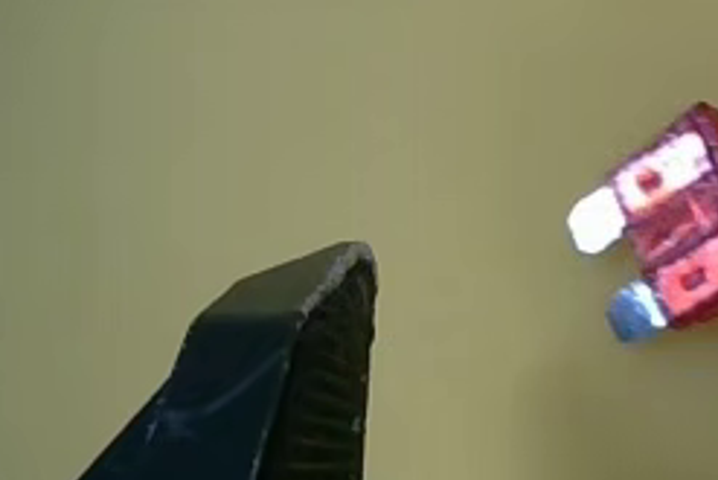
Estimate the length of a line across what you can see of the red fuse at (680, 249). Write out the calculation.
True size: about 1.7 cm
Opposite edges: (635, 154), (713, 317)
Size in pixels = sqrt((713 - 635)^2 + (317 - 154)^2) = 181 px
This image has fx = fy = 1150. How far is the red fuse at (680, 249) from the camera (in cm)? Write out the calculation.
Distance from the camera = focal length * true size / size in pixels = 1150 * 1.7 / 181 = 10.8 cm
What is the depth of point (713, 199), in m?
0.103
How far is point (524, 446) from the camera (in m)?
0.114
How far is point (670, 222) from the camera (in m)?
0.105
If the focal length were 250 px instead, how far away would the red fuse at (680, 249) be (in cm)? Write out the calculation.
Distance from the camera = focal length * true size / size in pixels = 250 * 1.7 / 181 = 2.3 cm
